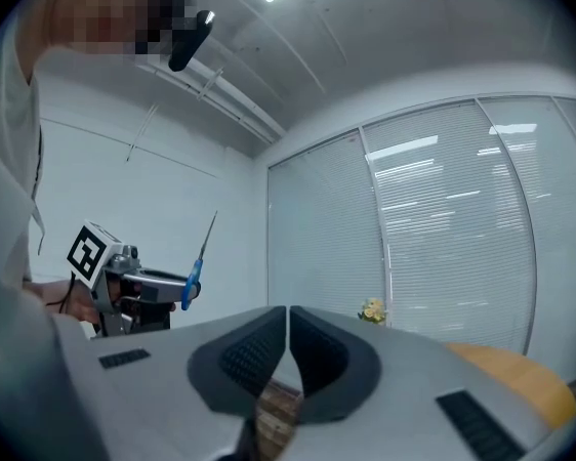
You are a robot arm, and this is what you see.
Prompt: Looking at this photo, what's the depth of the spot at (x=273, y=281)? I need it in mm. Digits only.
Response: 1438

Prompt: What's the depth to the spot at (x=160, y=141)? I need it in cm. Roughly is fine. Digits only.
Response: 111

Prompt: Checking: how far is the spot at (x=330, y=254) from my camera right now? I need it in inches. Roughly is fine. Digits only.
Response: 46

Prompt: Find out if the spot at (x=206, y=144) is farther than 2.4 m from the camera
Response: no

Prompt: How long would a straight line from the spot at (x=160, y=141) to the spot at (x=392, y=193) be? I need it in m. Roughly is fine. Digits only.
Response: 2.05

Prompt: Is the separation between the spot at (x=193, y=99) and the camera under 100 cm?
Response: no

